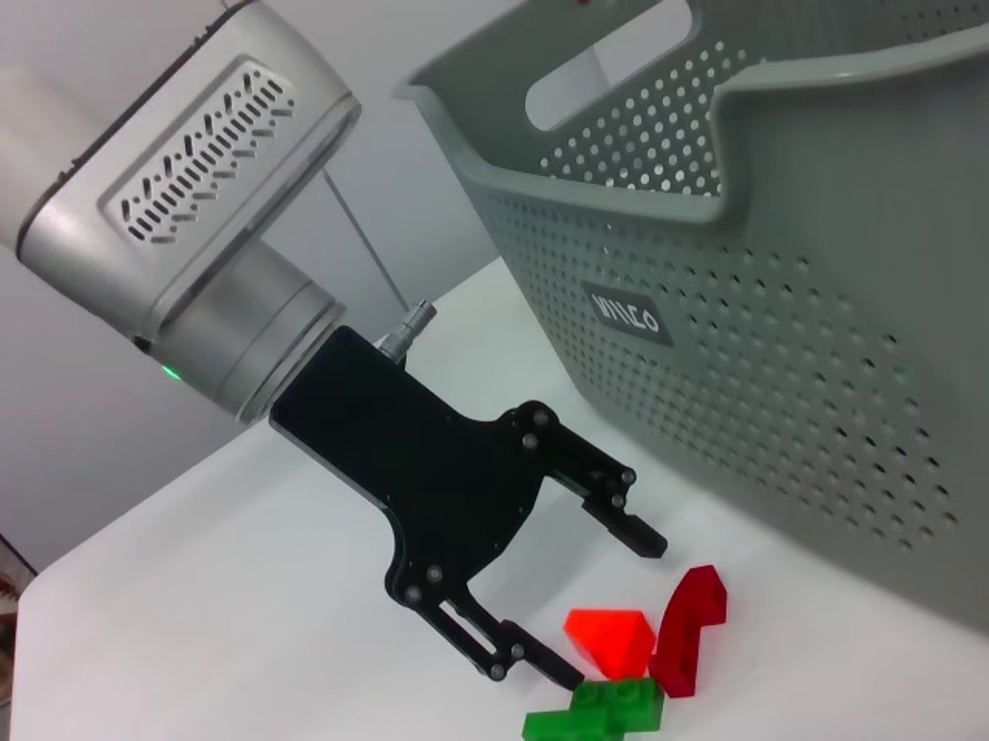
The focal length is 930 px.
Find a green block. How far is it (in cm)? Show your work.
Pixel: (634, 701)
Edge pixels: (570, 709), (662, 704)
Apparent size = √((662 - 570)² + (709 - 704)²) = 92 px
Actual size ≈ 3.3 cm
Depth = focal length × actual size / apparent size = 930 × 3.3 / 92 = 33.4 cm
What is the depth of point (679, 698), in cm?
33.4
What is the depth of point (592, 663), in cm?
36.0
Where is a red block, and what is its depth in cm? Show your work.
Pixel: (612, 639)
Edge pixels: (575, 645), (651, 645)
Apparent size = 651 - 575 = 76 px
Actual size ≈ 2.9 cm
Depth = focal length × actual size / apparent size = 930 × 2.9 / 76 = 35.5 cm
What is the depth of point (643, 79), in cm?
52.1
